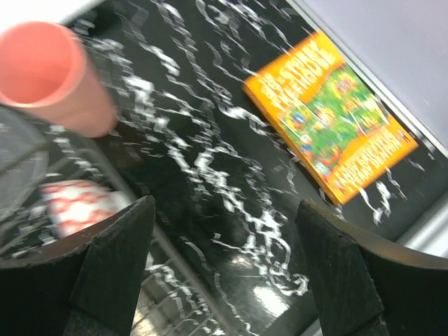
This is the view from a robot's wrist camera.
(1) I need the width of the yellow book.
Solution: about 0.133 m
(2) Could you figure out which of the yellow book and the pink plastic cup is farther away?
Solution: the yellow book
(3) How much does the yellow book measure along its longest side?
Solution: about 0.203 m
